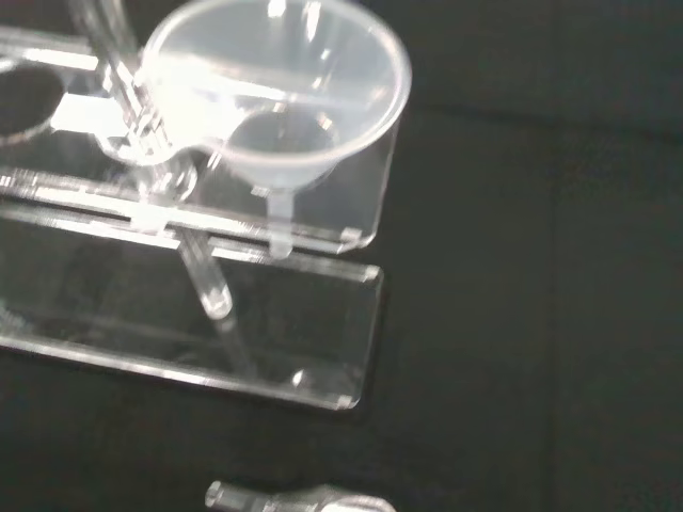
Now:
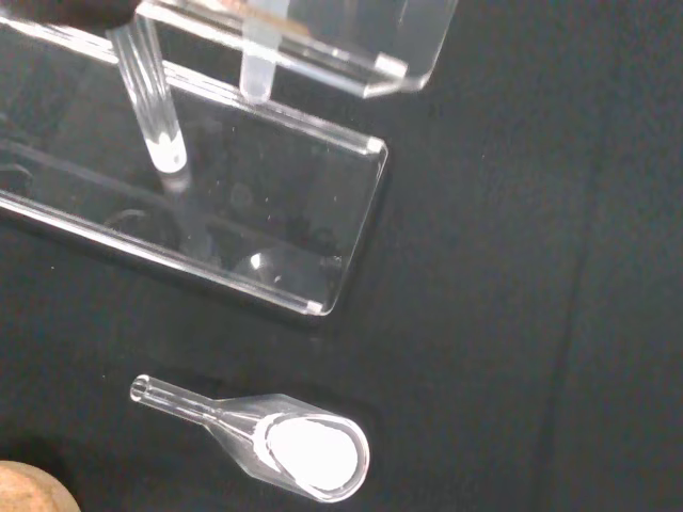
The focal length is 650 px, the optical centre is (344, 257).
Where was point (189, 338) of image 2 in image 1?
[249, 444]
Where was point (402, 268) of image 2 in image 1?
[408, 364]
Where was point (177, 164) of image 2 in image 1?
[225, 311]
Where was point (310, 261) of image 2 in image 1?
[334, 370]
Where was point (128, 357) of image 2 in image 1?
[204, 466]
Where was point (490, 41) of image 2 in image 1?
[450, 179]
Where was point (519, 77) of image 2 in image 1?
[477, 202]
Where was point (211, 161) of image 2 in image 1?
[249, 304]
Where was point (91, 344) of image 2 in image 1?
[174, 459]
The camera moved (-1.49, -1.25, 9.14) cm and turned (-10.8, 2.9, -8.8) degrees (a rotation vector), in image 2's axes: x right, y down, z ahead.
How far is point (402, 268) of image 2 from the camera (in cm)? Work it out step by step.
Match in image 1: (408, 364)
Lens distortion: small
Without the rotation = (408, 364) rotated by (10.8, -2.9, 8.8) degrees = (367, 247)
Parallax in x = 367 - 402 = -35 px
Pixels from centre = 367 - 344 = 23 px
Depth = (focal length × move right - pixels from centre × move ahead) / parallax = (650 × (-1.49) - 23 × 9.14) / (-35) = (-968.5 - 210.22) / (-35) = -1178.72 / (-35) = 33.7 cm
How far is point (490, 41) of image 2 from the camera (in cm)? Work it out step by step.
Match in image 1: (450, 179)
Lens distortion: small
Without the rotation = (450, 179) rotated by (10.8, -2.9, 8.8) degrees = (441, 67)
Parallax in x = 441 - 490 = -49 px
Pixels from centre = 441 - 344 = 97 px
Depth = (focal length × move right - pixels from centre × move ahead) / parallax = (650 × (-1.49) - 97 × 9.14) / (-49) = (-968.5 - 886.58) / (-49) = -1855.08 / (-49) = 37.9 cm
